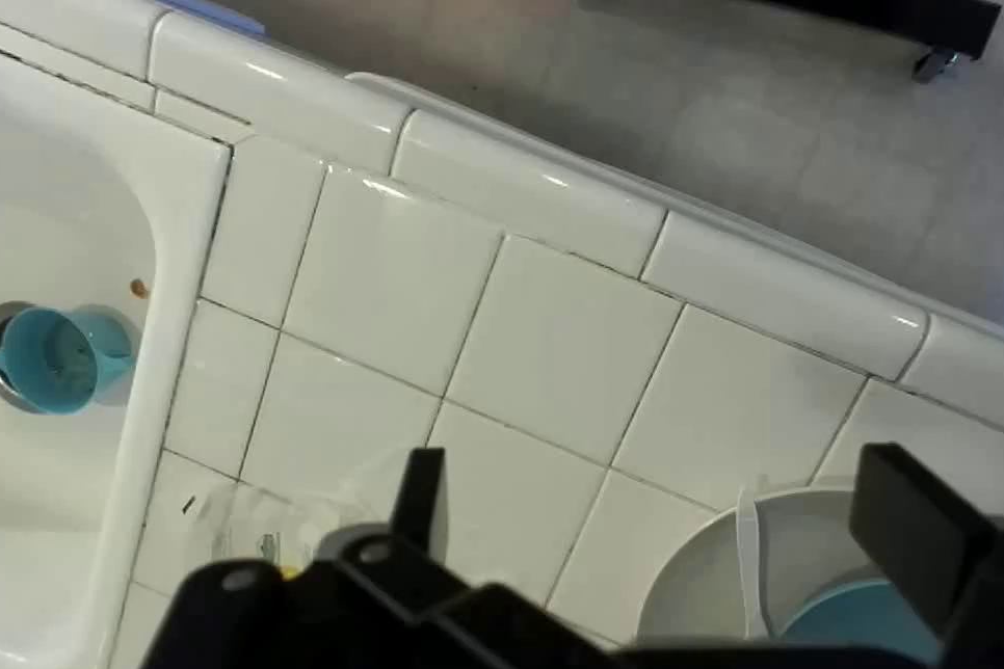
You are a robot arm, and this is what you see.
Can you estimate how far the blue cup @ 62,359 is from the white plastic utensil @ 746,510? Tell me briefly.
approx 45.8cm
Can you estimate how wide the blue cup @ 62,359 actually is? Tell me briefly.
The blue cup @ 62,359: about 7.3cm.
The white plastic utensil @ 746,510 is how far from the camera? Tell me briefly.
Somewhere near 42.4cm.
